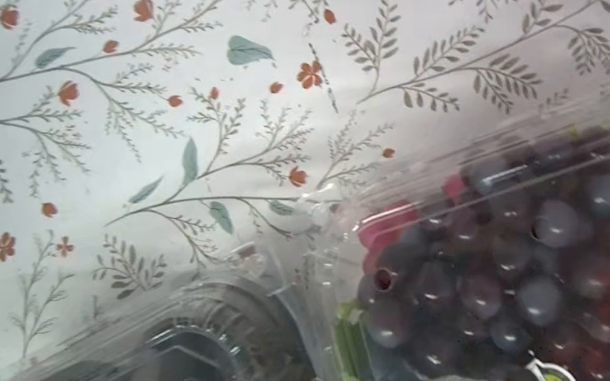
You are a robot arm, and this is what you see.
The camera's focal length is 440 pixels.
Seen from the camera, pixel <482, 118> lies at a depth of 24.0 centimetres.
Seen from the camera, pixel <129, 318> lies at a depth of 32.3 centimetres.
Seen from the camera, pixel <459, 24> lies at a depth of 24.5 centimetres.
